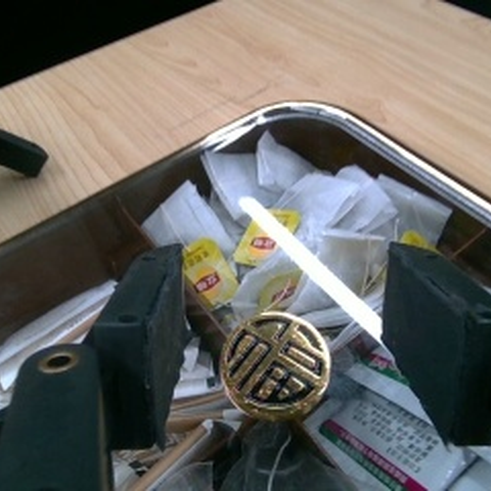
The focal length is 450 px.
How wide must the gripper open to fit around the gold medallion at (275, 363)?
32 millimeters.

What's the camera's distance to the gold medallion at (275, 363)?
134 millimeters.

